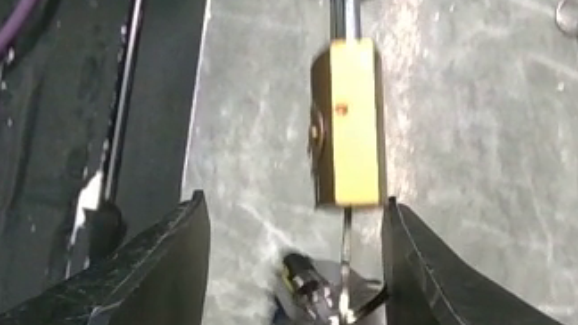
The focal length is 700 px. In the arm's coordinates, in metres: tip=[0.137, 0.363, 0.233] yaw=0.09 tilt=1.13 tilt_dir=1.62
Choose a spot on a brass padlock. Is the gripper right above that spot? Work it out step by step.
Brass padlock: at (348, 147)
Going straight down, the gripper lands at: (291, 220)
Offset right in the image ≈ 0.007 m
Offset up in the image ≈ 0.006 m
Image right, in the arm's axes = (cos(yaw), sin(yaw)) = (cos(0.09), sin(0.09)) = (0.996, 0.090)
Image up, in the arm's axes = (-sin(yaw), cos(yaw)) = (-0.090, 0.996)
Move = offset right × image right + offset up × image up = 0.007 × (0.996, 0.090) + 0.006 × (-0.090, 0.996) = (0.006, 0.007) m
Target = tip + move = (0.137, 0.363) + (0.006, 0.007) = (0.143, 0.370) m
Length of the move = √(0.006² + 0.007²) = 0.009 m
Lined up (within 0.02 m)? 0.009 < 0.02, so yes
